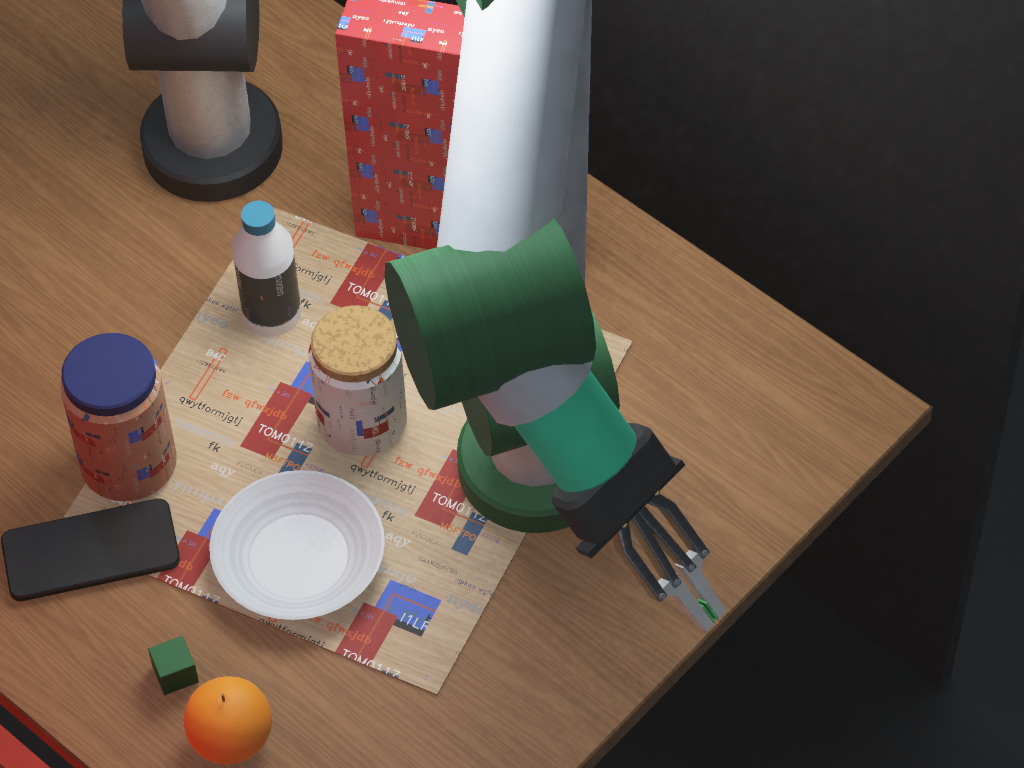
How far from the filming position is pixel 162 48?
2716 millimetres

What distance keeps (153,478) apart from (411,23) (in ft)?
1.527

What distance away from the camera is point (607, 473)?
2.089 metres

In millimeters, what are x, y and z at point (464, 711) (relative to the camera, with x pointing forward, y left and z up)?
(2555, 41, -281)

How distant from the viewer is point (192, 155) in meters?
2.863

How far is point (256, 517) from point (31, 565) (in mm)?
203

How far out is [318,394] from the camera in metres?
2.646

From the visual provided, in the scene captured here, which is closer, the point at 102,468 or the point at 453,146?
the point at 453,146

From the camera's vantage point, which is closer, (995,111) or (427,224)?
(995,111)

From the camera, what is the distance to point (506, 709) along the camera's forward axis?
2555 mm

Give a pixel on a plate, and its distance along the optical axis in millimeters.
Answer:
(297,545), 2645 millimeters

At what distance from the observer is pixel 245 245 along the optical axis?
8.819 ft

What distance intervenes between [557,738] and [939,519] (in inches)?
27.14

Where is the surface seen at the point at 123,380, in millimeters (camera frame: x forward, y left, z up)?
(2572, 336, 3)

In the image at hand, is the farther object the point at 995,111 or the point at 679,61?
the point at 679,61

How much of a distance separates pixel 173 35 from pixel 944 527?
962 mm

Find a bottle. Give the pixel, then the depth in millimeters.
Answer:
(266, 272), 2699 millimeters

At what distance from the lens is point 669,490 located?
267.9 cm

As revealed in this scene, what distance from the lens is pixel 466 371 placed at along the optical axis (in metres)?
2.012
